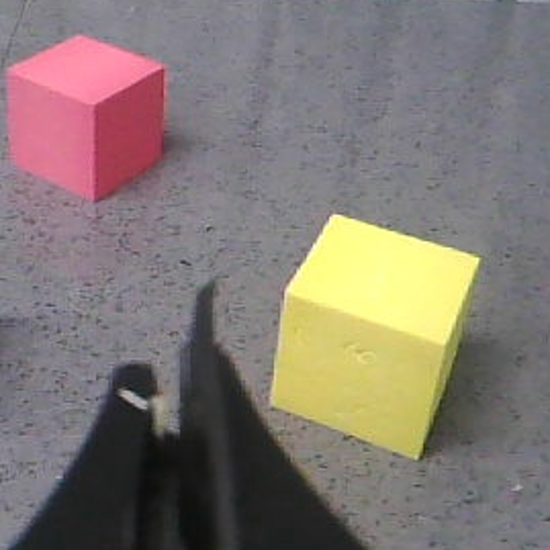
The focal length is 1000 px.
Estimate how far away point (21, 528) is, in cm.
35.9
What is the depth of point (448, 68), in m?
0.687
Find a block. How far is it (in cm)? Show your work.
Location: (375, 307)
Edge pixels: (335, 427), (400, 233)
Apparent span = sqrt((400 - 335)^2 + (427 - 233)^2) = 205 px
True span: about 8.2 cm
Distance = focal length * true span / apparent span = 1000 * 8.2 / 205 = 40.0 cm
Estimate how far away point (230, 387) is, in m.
0.104
